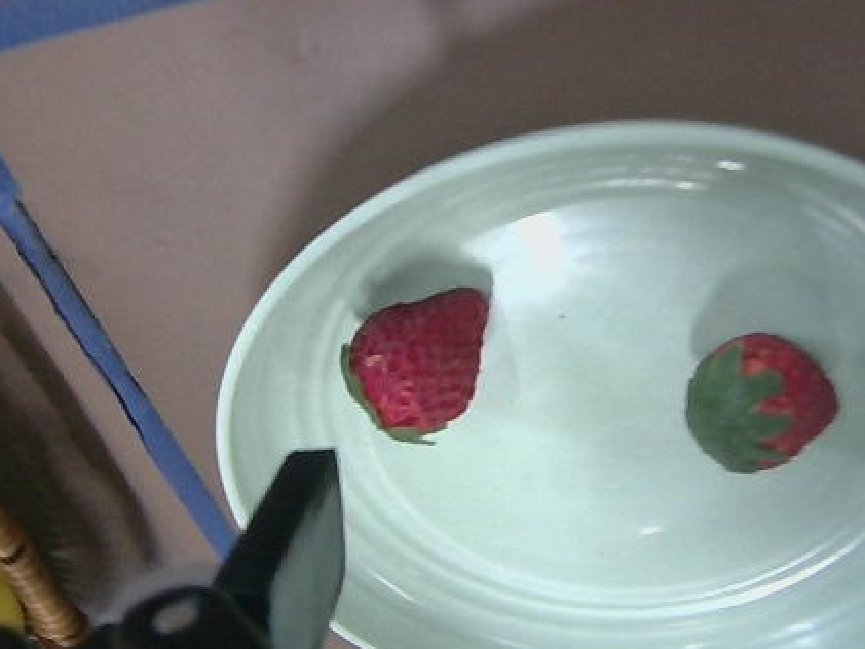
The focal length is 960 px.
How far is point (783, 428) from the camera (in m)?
0.209
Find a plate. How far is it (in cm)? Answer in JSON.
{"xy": [559, 555], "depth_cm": 27.5}
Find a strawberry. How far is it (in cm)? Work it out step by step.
Position in the image: (765, 399)
Opposite edges: (703, 449), (808, 353)
Size in pixels = sqrt((808 - 703)^2 + (449 - 353)^2) = 142 px
True size: about 3.2 cm
Distance from the camera = focal length * true size / size in pixels = 960 * 3.2 / 142 = 21.6 cm
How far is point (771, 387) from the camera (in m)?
0.210
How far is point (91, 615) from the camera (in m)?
0.312
